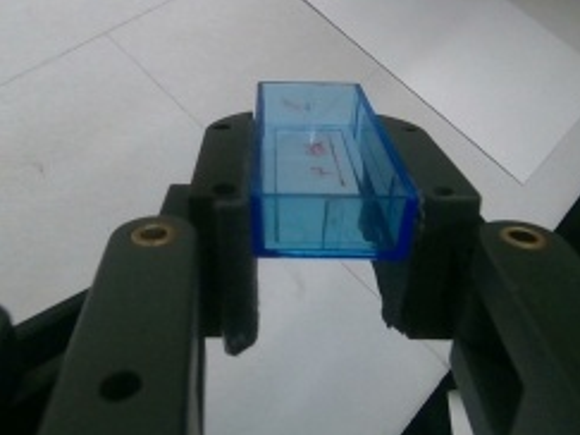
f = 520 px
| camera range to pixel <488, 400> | 7.7 centimetres |
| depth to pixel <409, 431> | 18.8 centimetres |
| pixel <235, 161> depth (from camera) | 9.8 centimetres |
